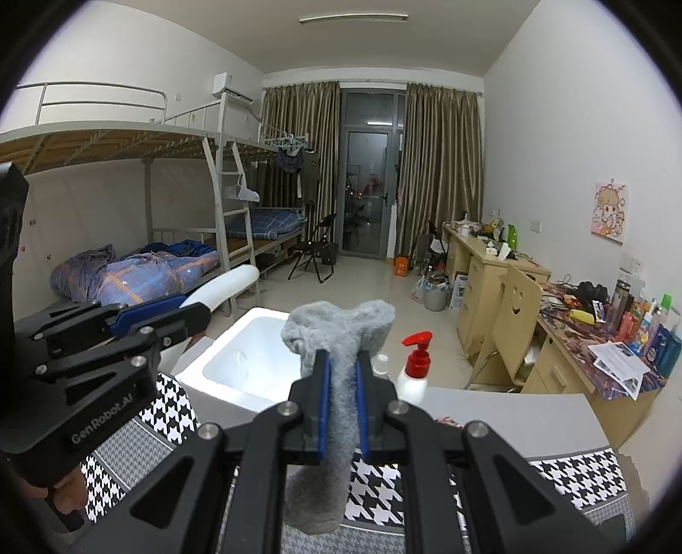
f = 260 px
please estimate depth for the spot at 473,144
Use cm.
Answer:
284.9 centimetres.
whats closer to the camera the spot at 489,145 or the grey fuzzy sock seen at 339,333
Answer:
The grey fuzzy sock seen at 339,333 sits closer.
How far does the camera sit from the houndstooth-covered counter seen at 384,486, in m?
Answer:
It's 0.266 metres away.
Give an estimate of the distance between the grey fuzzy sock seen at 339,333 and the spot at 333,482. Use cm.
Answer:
Best guess: 7.5 centimetres.
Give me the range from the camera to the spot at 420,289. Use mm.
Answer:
2505 millimetres.
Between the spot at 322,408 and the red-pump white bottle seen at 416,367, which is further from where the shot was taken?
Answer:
The red-pump white bottle seen at 416,367 lies farther out.
